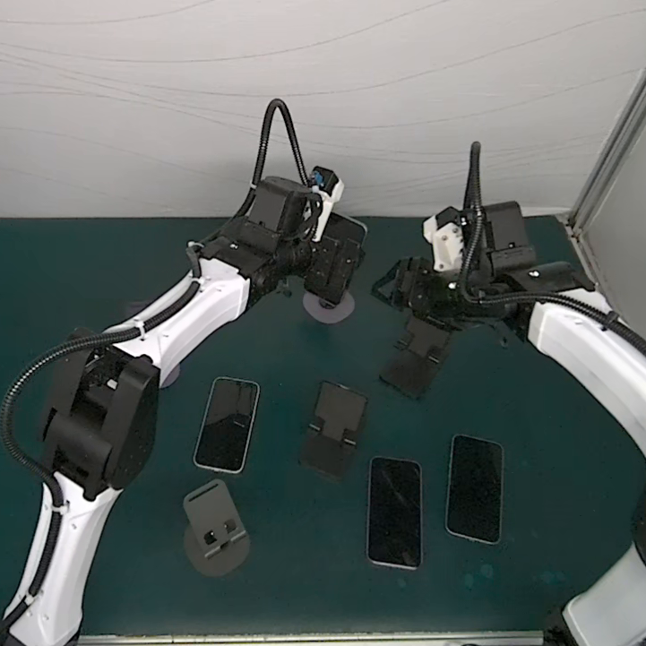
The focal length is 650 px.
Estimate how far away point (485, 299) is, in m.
0.653
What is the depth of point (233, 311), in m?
0.705
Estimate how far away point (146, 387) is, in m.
0.552
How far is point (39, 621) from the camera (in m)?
0.630
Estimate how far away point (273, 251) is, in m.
0.771
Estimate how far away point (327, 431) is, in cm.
91.6
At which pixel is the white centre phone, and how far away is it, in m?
(209, 450), 0.934 m
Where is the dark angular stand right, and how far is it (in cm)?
(412, 369), 102.0 cm
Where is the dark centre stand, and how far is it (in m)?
(332, 434), 0.915 m
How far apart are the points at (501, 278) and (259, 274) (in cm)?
25.1
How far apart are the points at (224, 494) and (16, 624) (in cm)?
27.2
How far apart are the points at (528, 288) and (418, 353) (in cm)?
39.5
